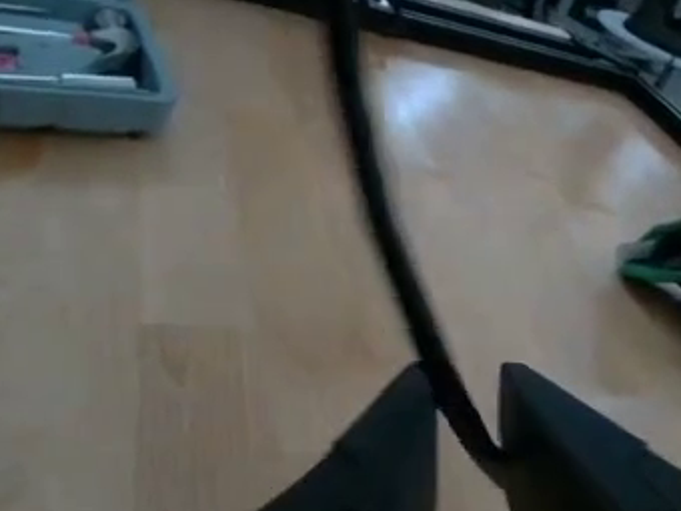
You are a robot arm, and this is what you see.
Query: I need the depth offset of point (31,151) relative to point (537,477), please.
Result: 228 millimeters
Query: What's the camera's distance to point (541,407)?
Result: 82 millimeters
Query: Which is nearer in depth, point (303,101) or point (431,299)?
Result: Point (431,299)
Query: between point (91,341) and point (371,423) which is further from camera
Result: Point (91,341)
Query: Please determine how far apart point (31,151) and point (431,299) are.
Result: 192 millimeters
